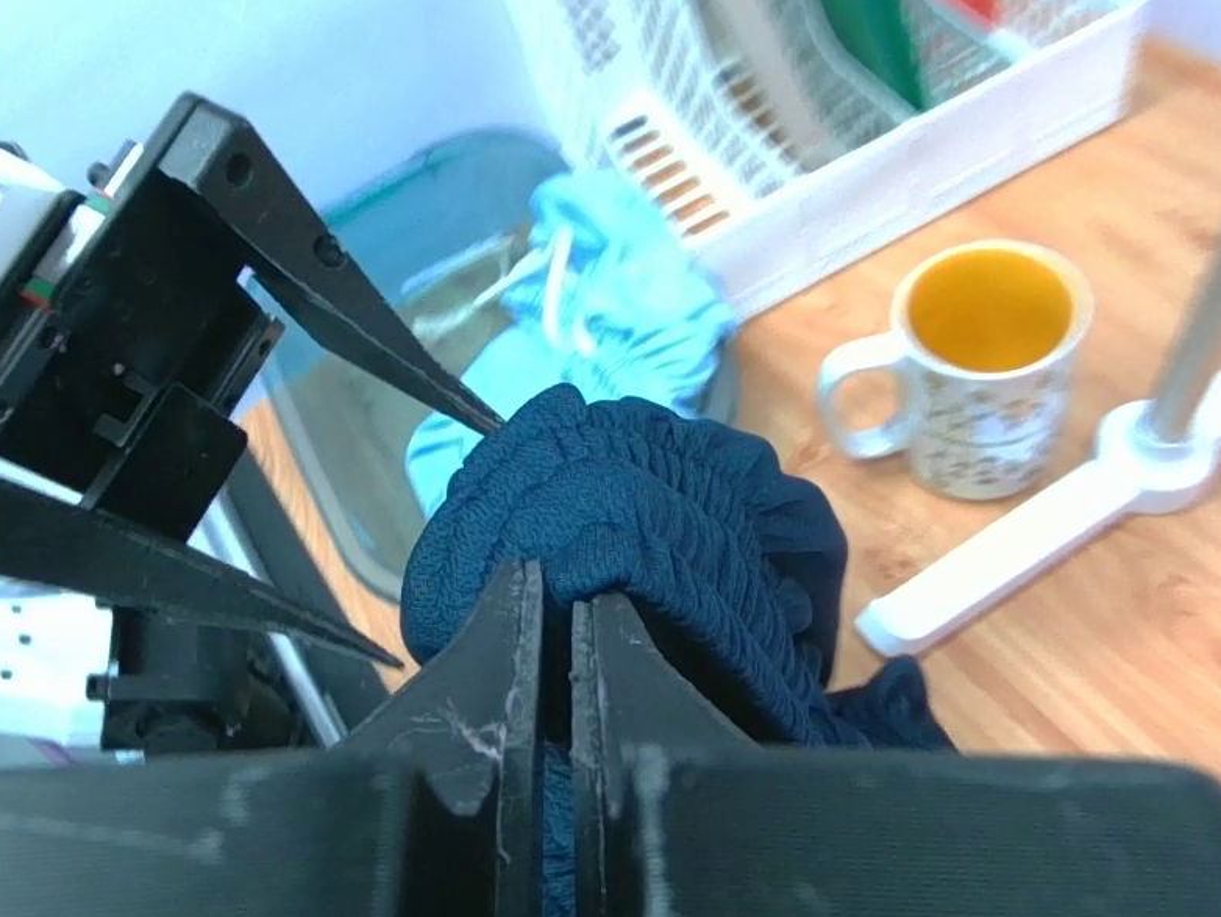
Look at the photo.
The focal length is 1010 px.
Is the 5 centimeters finger gap wide enough to fit the cup? (Y/N) -> N
For the light blue garment @ (642, 327) to reach the location of the cup @ (990, 308), what distances along the camera's left/right, up/down and forward/back are needed? -> 18 centimeters right, then 0 centimeters up, then 4 centimeters back
